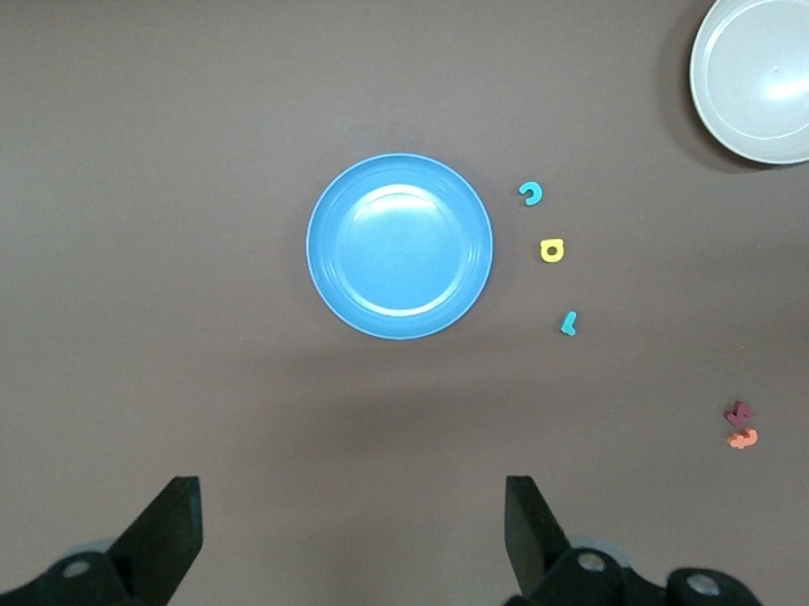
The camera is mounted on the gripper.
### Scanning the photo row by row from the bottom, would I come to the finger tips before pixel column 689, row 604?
No.

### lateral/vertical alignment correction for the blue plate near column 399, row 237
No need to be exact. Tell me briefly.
Shift it 2 centimeters right and 9 centimeters up.

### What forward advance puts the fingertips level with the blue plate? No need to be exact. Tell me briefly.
I'd say 41 centimeters.

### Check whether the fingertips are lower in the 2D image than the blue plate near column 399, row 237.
Yes.

